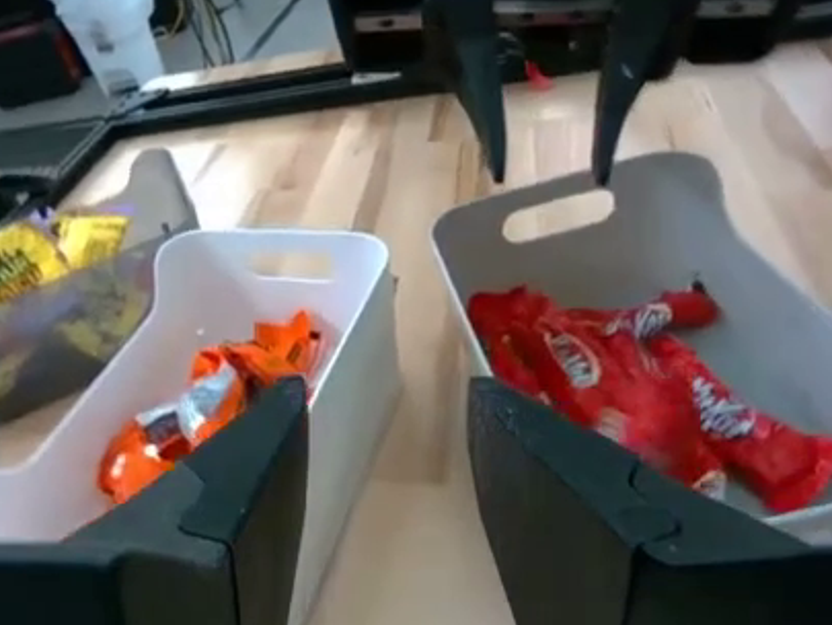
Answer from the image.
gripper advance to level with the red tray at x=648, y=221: 235mm
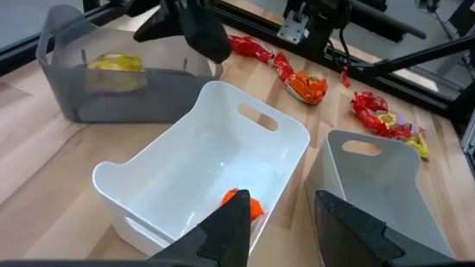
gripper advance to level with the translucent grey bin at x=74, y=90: 206mm
